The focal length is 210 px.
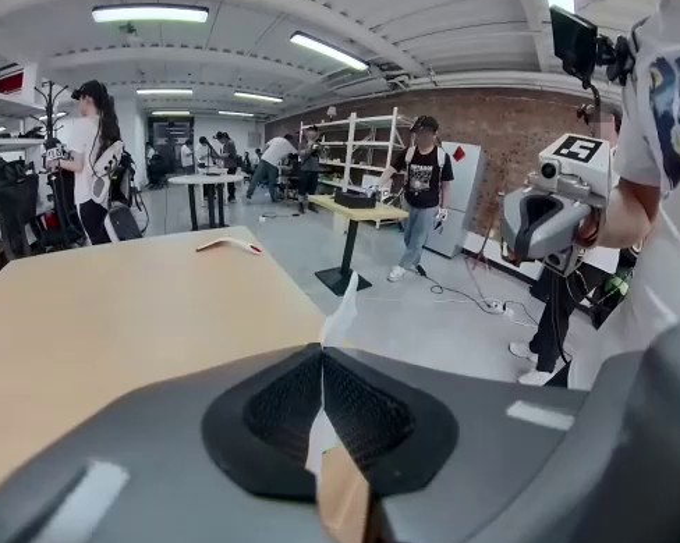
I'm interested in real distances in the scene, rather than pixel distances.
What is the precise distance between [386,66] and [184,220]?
4.262 metres

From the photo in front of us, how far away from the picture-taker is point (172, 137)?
4092 mm

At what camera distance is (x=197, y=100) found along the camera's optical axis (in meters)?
3.808

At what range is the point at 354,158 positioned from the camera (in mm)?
3998

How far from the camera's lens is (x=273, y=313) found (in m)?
0.404

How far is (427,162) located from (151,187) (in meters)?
6.808

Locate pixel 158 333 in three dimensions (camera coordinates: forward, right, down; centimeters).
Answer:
(29.8, -32.2, 12.3)

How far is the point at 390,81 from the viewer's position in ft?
8.596

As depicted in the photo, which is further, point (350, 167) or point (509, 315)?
point (350, 167)

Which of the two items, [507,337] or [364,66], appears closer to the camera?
[507,337]

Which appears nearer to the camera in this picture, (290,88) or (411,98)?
(411,98)

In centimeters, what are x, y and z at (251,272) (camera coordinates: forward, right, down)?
(51.6, -22.8, 0.5)

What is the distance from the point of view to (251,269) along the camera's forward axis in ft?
1.724

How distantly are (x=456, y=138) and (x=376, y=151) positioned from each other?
1.570m

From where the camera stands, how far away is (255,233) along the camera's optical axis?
2698 mm

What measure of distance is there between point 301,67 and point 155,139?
4.615 metres

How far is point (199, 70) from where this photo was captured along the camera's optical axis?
2.486 metres

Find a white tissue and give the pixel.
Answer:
(347, 305)

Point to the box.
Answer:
(347, 506)
